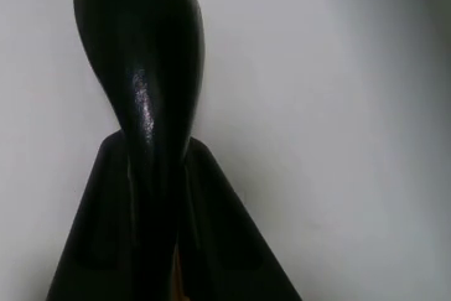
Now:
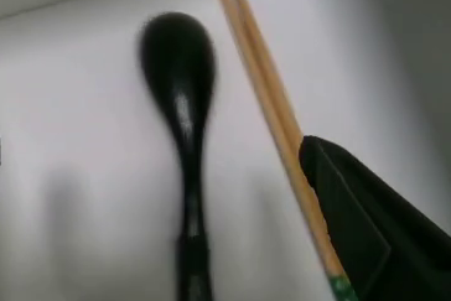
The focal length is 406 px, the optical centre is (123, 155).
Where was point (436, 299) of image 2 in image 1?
on the gripper
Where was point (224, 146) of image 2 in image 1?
hidden
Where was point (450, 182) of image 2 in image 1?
out of view
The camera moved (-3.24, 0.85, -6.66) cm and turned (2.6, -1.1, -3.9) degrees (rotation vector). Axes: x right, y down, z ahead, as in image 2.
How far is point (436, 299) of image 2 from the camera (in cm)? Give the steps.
In image 1: it moves with the camera, so can't triangulate
Estimated depth ≈ 7.0 cm
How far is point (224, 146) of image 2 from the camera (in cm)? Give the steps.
In image 1: hidden, so can't triangulate
Estimated depth ≈ 21.2 cm
